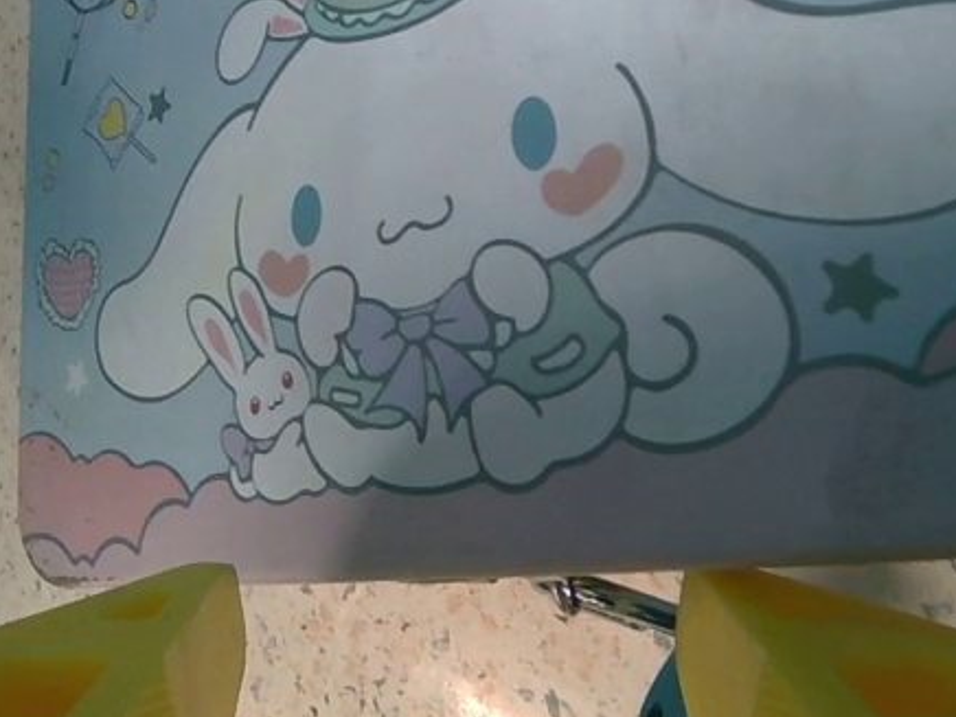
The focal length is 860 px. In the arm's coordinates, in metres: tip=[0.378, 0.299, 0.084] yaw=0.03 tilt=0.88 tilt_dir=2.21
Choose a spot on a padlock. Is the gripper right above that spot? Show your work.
Padlock: pixel (610, 599)
Spot straight below the gripper: (458, 606)
Gap right in the picture ≈ -0.015 m (measured parallel to the ground, though from here the point appears right of the landing spot)
Gap up in the picture ≈ -0.008 m
Picture right, in the arm's axes = (cos(yaw), sin(yaw)) = (cos(0.03), sin(0.03)) = (1.000, 0.030)
Picture up, in the arm's axes = (-sin(yaw), cos(yaw)) = (-0.030, 1.000)
Move = gap right * picture right + gap up * picture up = -0.015 * (1.000, 0.030) + (-0.008) * (-0.030, 1.000) = (-0.015, -0.008) m
Target = tip + move = (0.378, 0.299) + (-0.015, -0.008) = (0.363, 0.291) m
Length of the move = sqrt((-0.015)^2 + (-0.008)^2) = 0.017 m
Lined up (within 0.02 m)? 0.017 < 0.02, so yes
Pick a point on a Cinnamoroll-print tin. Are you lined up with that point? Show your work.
Cinnamoroll-print tin: pixel (619, 191)
Spot straight below the gripper: (458, 606)
Gap right in the picture ≈ 0.023 m
Gap up in the picture ≈ 0.041 m
Picture right, in the arm's axes = (cos(yaw), sin(yaw)) = (cos(0.03), sin(0.03)) = (1.000, 0.030)
Picture up, in the arm's axes = (-sin(yaw), cos(yaw)) = (-0.030, 1.000)
Move = gap right * picture right + gap up * picture up = 0.023 * (1.000, 0.030) + 0.041 * (-0.030, 1.000) = (0.022, 0.042) m
Target = tip + move = (0.378, 0.299) + (0.022, 0.042) = (0.400, 0.341) m
Length of the move = sqrt(0.022^2 + 0.042^2) = 0.047 m
Lined up (within 0.02 m)? 0.047 >= 0.02, so no
